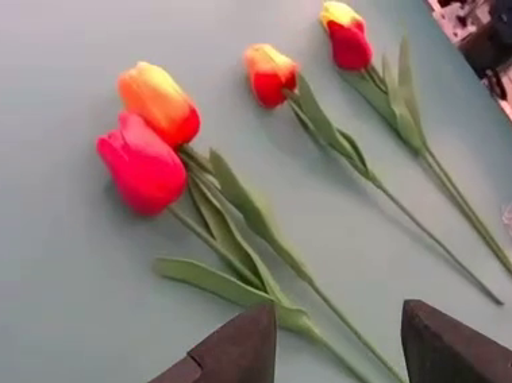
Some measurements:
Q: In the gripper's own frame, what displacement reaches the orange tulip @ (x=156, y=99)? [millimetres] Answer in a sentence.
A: The fingertips will meet the orange tulip @ (x=156, y=99) after a gripper-frame move of 83 millimetres to the left, 50 millimetres up and 128 millimetres forward.
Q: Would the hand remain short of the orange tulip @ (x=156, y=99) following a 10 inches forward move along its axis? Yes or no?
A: no
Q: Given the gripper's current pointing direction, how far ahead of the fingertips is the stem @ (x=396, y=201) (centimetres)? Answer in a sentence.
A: Measured along the approach axis, the fingertips are short of the stem @ (x=396, y=201) by 26.1 centimetres.
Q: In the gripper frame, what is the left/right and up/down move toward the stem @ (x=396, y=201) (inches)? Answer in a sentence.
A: The sideways and vertical offset from the gripper's axis to the stem @ (x=396, y=201) is 2.6 inches to the right and 1.4 inches down.
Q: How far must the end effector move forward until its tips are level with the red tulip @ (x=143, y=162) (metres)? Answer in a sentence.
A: Moving straight along its axis, the tool tip reaches the level of the red tulip @ (x=143, y=162) after 0.103 metres.
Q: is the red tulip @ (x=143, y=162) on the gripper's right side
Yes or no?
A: no
